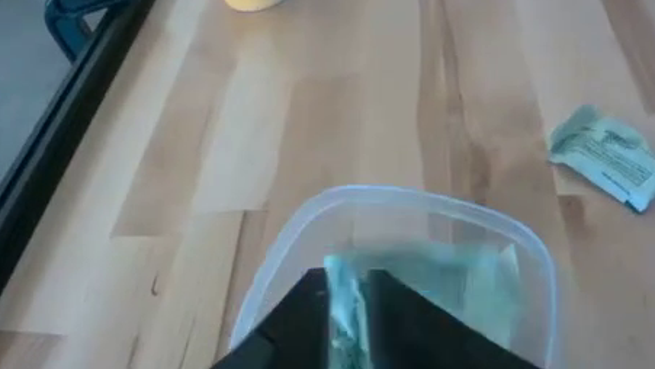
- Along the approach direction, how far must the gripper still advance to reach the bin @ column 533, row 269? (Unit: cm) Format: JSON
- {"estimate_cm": 6.9}
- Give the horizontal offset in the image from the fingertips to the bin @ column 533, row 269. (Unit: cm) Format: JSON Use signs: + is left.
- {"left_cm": -8.0}
